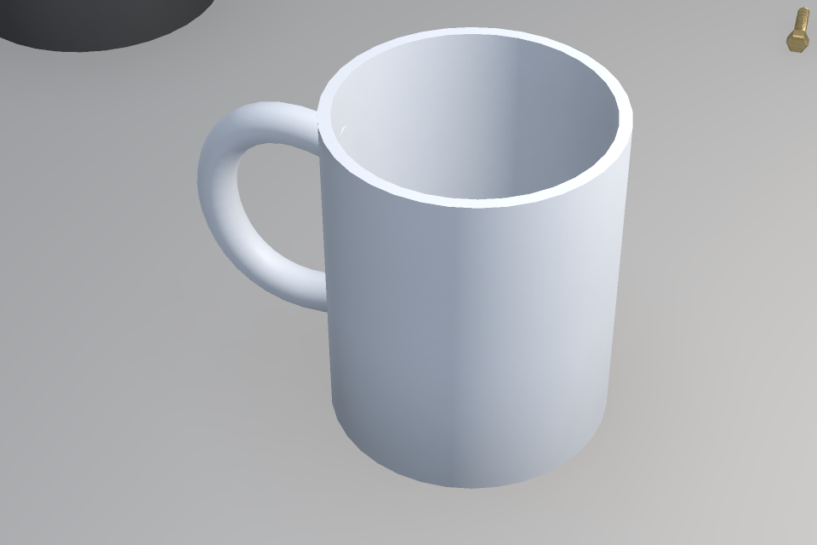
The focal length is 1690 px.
Quick one: depth of pixel 417,145?
A. 33.5 inches
B. 16.6 inches
B
How much farther off is pixel 447,20 than the mug near 448,283?
A. 14.8 inches
B. 8.0 inches
C. 27.1 inches
B
Hey, which is nearer the camera, pixel 560,224 or the bolt near 799,32?
A. the bolt near 799,32
B. pixel 560,224
B
Which of pixel 80,235 and pixel 362,186 is at the front, depth-wise?
A. pixel 80,235
B. pixel 362,186
B
distance from camera to pixel 405,100?
A. 2.9 inches
B. 9.1 inches
C. 5.2 inches
D. 16.2 inches
D
I'd like the distance from the camera to pixel 46,486.
A. 27.1 inches
B. 16.1 inches
B
how far away is the mug near 448,283 from the bolt near 799,32
A. 35.3 inches
B. 18.0 inches
C. 69.1 inches
D. 9.2 inches
D
